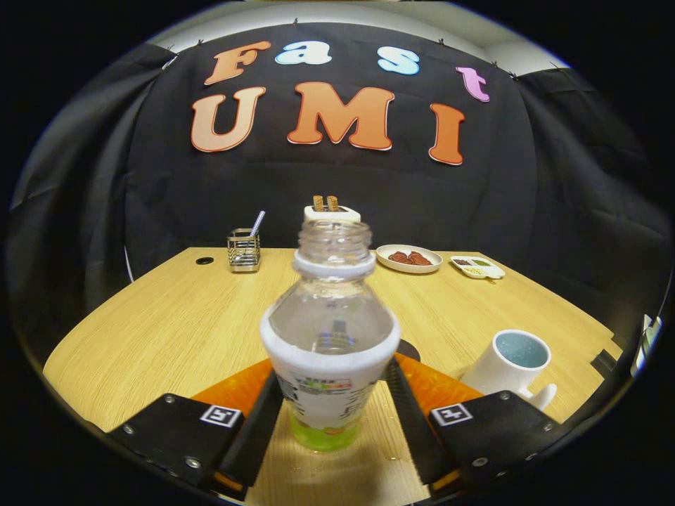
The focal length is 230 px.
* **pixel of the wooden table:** (164,316)
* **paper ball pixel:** no paper ball visible
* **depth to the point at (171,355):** 233 mm
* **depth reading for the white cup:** 147 mm
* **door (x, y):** door not found
